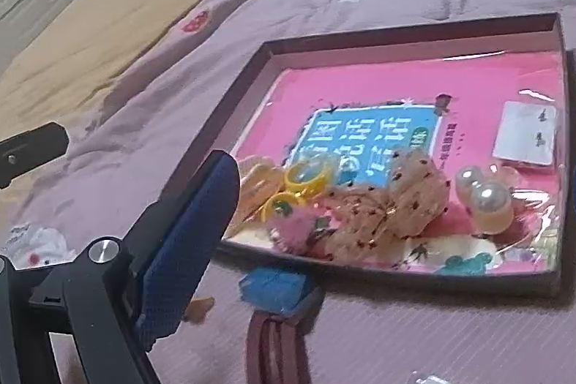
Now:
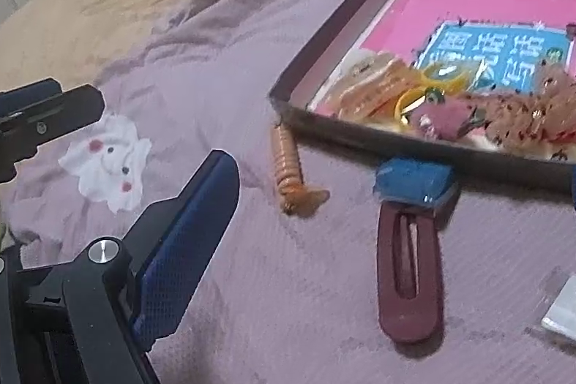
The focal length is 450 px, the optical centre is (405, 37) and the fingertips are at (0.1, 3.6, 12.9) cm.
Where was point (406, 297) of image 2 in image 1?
out of view
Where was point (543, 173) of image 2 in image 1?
[394, 278]
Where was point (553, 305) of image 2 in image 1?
out of view
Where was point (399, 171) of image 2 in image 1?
[258, 282]
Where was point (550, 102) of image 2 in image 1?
[401, 198]
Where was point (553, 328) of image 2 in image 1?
out of view
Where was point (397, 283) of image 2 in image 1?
out of view
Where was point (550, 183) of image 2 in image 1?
[406, 284]
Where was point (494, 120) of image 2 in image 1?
[339, 228]
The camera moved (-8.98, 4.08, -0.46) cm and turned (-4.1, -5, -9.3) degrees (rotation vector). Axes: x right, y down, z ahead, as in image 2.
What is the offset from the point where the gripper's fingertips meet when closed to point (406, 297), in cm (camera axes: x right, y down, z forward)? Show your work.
Same point in image 1: out of view, so can't triangulate
Depth by eye ≈ 21.1 cm
Right of the camera ≈ 0.1 cm
Down from the camera ≈ 13.8 cm
Offset = (right, down, depth) − fingertips = (0.1, 13.8, 21.1) − (0.1, 3.6, 12.9) = (0.0, 10.2, 8.2) cm
Would closing now pinch that exact spot? no
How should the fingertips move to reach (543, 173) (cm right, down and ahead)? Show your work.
Same point in image 1: (394, 278)
Lens distortion: too large to triangulate
Depth by eye ≈ 24.6 cm
Right of the camera ≈ 8.1 cm
Down from the camera ≈ 8.0 cm
Offset = (right, down, depth) − fingertips = (8.1, 8.0, 24.6) − (0.1, 3.6, 12.9) = (8.0, 4.4, 11.7) cm
Would closing now pinch that exact spot? no
